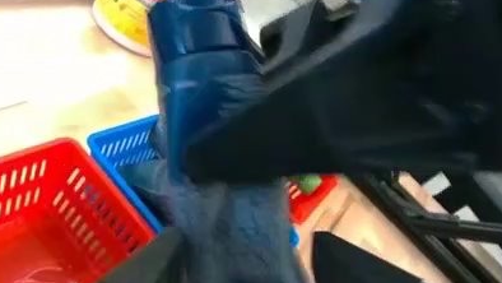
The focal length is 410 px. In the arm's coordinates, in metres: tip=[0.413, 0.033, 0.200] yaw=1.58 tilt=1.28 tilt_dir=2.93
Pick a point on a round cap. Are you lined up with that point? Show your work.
Round cap: at (205, 26)
Where the gripper would land if it went straight down: (249, 246)
Error right in the image ≈ -0.033 m
Error up in the image ≈ 0.047 m
Image right, in the arm's axes = (cos(yaw), sin(yaw)) = (cos(1.58), sin(1.58)) = (-0.009, 1.000)
Image up, in the arm's axes = (-sin(yaw), cos(yaw)) = (-1.000, -0.009)
Move = error right * image right + error up * image up = -0.033 * (-0.009, 1.000) + 0.047 * (-1.000, -0.009) = (-0.047, -0.033) m
Target = tip + move = (0.413, 0.033) + (-0.047, -0.033) = (0.366, 0.000) m
Distance to move = sqrt((-0.047)^2 + (-0.033)^2) = 0.057 m
Lined up (within 0.02 m)? 0.057 >= 0.02, so no
